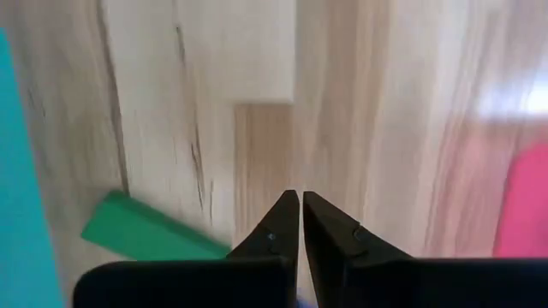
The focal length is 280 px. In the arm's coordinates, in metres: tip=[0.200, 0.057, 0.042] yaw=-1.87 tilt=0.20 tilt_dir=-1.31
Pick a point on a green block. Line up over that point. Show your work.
Green block: at (146, 231)
Going straight down, the gripper lands at: (281, 162)
Gap right in the picture ≈ -0.075 m
Gap up in the picture ≈ -0.034 m
Picture right, in the arm's axes = (cos(yaw), sin(yaw)) = (cos(-1.87), sin(-1.87)) = (-0.295, -0.956)
Picture up, in the arm's axes = (-sin(yaw), cos(yaw)) = (0.956, -0.295)
Move = gap right × picture right + gap up × picture up = -0.075 × (-0.295, -0.956) + (-0.034) × (0.956, -0.295) = (-0.010, 0.082) m
Goal = tip + move = (0.200, 0.057) + (-0.010, 0.082) = (0.190, 0.139) m
Distance to move = √((-0.010)² + 0.082²) = 0.083 m
Lined up before moving (within 0.02 m)? 0.083 ≥ 0.02, so no
